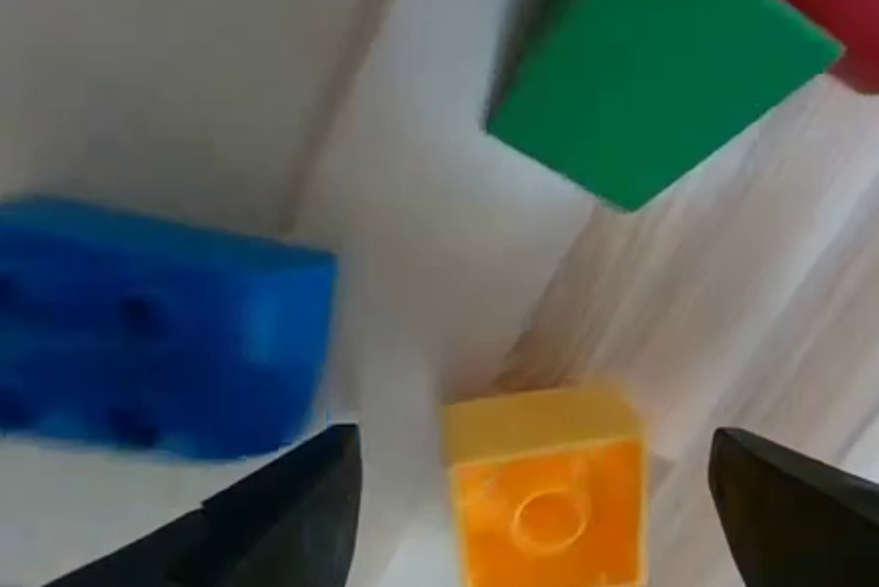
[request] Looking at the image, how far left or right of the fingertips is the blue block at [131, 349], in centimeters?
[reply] Best guess: 5.7 centimeters to the left.
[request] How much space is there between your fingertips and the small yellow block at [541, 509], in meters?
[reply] Approximately 0.010 meters.
